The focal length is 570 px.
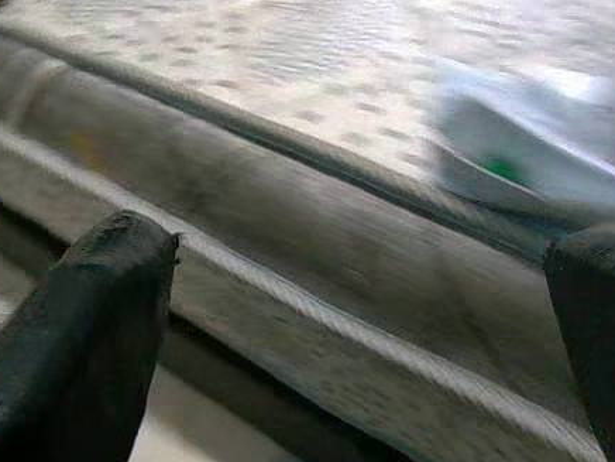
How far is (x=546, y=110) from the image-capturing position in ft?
0.744

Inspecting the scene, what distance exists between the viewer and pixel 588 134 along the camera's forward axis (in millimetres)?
242

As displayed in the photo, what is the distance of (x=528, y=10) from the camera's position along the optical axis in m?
0.309

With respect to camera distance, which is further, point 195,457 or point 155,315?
point 195,457

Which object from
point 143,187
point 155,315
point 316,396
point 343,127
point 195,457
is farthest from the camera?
point 195,457

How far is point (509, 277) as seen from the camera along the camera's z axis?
21.7 centimetres

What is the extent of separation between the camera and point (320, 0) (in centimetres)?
33.7

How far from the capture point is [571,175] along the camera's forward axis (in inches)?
7.80

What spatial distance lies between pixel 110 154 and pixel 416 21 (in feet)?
0.599

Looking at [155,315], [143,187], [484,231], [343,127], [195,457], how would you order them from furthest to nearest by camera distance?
[195,457] > [143,187] > [343,127] > [484,231] > [155,315]

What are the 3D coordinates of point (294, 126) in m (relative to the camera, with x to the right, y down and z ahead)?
(-0.006, -0.048, 0.268)

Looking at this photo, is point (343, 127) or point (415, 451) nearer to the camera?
point (343, 127)

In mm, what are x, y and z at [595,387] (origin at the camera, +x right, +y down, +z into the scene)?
(44, 24, 87)

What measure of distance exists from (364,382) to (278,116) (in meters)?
0.145

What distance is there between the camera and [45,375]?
0.059m

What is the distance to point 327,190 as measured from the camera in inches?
9.90

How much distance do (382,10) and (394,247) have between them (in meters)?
0.155

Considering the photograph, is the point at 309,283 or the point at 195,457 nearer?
the point at 309,283

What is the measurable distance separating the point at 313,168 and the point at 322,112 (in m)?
0.033

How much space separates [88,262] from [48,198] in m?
0.344

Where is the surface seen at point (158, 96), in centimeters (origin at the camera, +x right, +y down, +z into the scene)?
(-7.7, -6.8, 29.7)

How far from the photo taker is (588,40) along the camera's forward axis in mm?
286

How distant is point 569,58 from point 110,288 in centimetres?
27.2
